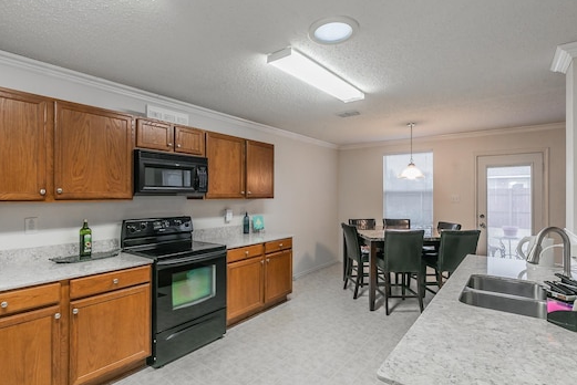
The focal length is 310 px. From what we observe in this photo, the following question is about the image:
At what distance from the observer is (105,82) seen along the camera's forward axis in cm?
274

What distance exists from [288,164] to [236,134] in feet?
3.95

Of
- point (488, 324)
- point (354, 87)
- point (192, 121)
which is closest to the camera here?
point (488, 324)

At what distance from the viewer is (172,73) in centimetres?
262

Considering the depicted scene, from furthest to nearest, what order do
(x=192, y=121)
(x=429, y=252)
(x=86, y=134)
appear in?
(x=429, y=252) > (x=192, y=121) > (x=86, y=134)

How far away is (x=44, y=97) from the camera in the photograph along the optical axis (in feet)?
7.11

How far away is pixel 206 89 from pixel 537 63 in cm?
280

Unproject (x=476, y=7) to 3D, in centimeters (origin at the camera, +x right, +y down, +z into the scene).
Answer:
(104, -103, 174)

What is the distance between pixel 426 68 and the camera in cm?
255

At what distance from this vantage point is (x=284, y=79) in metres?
2.75

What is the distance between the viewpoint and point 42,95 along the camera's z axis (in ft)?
7.35

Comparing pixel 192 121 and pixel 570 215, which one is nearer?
pixel 570 215

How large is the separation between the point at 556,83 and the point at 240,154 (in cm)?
318

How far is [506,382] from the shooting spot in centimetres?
90

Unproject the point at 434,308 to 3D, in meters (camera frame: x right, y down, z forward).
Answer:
(0.70, 0.56, 1.48)

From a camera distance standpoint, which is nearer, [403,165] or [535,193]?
[535,193]

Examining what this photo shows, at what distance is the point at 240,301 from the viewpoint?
326 centimetres

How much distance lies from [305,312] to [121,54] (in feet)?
10.3

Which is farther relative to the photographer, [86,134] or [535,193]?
[535,193]

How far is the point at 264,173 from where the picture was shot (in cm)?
407

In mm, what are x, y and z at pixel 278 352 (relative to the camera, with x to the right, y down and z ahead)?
(-91, 1425, 2707)

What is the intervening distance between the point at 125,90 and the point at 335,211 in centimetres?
445

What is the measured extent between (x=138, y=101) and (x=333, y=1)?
2.22 metres
